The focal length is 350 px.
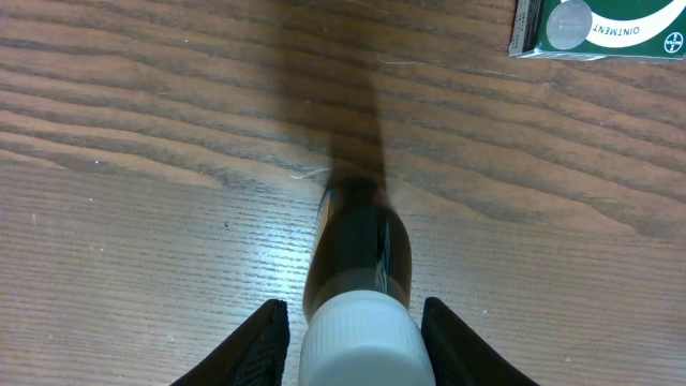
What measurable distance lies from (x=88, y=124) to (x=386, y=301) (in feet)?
0.546

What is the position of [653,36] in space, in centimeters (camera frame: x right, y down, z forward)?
(12.3, -6.3, 13.8)

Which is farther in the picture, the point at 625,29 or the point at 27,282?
the point at 27,282

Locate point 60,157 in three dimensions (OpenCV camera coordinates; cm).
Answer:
(-13.8, -1.8, 16.6)

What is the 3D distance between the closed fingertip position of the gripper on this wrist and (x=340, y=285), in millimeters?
13

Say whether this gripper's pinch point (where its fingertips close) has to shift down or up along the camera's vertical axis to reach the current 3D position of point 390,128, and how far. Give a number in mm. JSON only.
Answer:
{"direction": "up", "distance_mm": 65}

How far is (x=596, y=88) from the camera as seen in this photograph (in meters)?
0.168

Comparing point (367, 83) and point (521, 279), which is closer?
point (367, 83)

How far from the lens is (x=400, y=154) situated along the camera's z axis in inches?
6.79

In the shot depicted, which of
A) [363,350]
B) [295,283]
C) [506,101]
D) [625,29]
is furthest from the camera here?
[295,283]

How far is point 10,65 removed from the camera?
15.6cm

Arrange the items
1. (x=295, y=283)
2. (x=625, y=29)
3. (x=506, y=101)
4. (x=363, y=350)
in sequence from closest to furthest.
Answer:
(x=363, y=350) → (x=625, y=29) → (x=506, y=101) → (x=295, y=283)

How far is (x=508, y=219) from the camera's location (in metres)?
0.183

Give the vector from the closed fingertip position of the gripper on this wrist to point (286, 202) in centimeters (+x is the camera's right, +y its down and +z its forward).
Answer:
(-2.9, -3.0, 8.1)

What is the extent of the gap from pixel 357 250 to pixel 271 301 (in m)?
0.027

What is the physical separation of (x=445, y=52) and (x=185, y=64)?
120mm

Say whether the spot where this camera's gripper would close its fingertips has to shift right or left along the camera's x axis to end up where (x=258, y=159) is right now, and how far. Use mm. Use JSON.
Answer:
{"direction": "left", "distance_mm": 42}

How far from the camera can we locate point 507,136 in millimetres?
172

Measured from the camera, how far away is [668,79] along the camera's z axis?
16.8 cm

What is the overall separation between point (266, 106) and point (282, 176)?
3.4 centimetres

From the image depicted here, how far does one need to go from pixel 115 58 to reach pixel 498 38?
176 mm

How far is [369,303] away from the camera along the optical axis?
3.01 inches

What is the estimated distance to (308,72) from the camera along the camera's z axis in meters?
0.161

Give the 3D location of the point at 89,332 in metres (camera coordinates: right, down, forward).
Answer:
(-0.142, 0.077, 0.191)

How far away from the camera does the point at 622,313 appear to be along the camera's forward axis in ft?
0.660

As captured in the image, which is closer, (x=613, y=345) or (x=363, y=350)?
(x=363, y=350)
